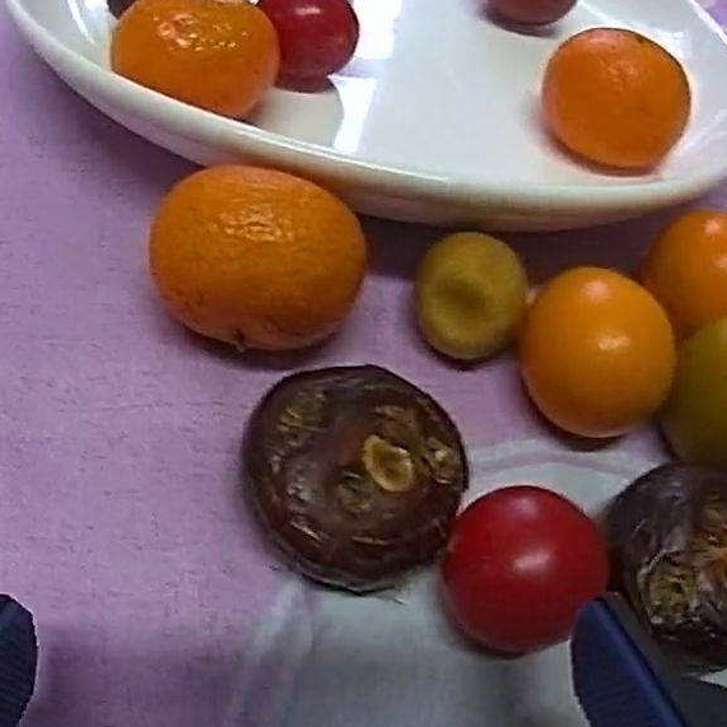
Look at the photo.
**Question:** Say which is nearer to the lens: the white plate or the dark brown fruit near x=352, y=462.
**Answer:** the dark brown fruit

**Question:** gripper aperture needed for the dark brown fruit near x=352, y=462?
**Answer:** about 4.0 centimeters

**Question:** So how far away from us is the red tomato near x=521, y=565 in this picture?
**Answer:** about 12.8 centimeters

